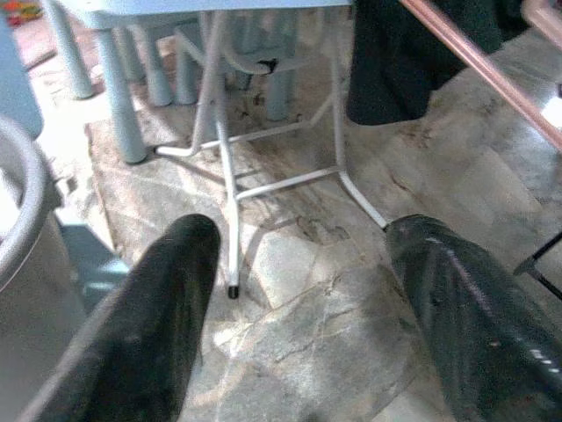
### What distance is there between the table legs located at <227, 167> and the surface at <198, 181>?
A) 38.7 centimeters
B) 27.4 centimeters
B)

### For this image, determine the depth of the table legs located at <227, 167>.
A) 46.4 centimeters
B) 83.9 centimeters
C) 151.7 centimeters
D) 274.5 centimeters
B)

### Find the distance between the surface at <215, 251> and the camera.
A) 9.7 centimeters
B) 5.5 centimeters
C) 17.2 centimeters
A)

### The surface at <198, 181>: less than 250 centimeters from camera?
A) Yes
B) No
A)

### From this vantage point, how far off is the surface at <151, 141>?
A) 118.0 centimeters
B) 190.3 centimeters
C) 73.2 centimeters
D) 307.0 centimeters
A)

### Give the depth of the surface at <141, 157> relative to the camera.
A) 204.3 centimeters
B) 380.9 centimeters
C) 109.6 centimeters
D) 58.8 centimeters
C)

